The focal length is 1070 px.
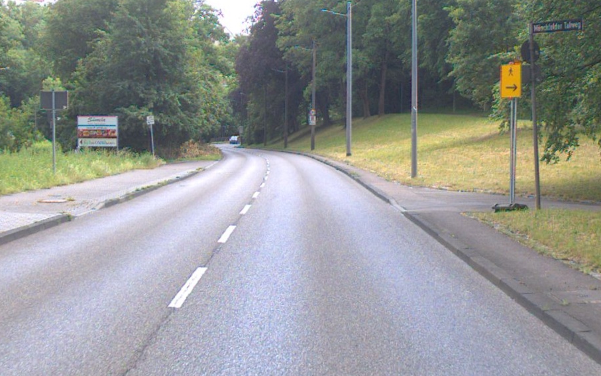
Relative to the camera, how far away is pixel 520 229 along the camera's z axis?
1647cm

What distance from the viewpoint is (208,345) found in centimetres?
814

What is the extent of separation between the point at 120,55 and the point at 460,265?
63.2 m

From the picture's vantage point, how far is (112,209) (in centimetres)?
2545

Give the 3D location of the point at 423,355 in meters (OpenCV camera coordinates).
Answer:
(0.88, 1.14, 7.71)

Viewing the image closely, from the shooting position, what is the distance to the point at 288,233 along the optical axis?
17757 mm

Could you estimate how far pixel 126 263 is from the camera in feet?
45.2

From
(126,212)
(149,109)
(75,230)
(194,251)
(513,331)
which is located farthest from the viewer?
(149,109)

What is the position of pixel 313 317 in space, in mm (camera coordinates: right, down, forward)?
(113, 1074, 9365)

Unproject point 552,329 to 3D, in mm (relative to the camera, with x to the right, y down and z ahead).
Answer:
(2031, 1079, 8607)

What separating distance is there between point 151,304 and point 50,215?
502 inches

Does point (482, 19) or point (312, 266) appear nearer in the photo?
point (312, 266)

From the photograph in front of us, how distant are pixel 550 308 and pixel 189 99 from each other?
215 feet

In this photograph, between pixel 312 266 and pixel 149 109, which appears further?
pixel 149 109

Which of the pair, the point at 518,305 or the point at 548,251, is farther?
the point at 548,251

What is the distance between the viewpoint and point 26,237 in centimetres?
1731

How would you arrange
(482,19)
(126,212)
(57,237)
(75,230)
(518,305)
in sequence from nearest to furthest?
(518,305)
(57,237)
(75,230)
(126,212)
(482,19)

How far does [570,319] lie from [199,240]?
892 centimetres

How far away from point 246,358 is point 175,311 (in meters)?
2.18

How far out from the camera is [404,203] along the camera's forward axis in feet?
80.4

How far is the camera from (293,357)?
303 inches

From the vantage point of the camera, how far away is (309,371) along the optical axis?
7296 millimetres

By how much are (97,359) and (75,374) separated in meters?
0.43
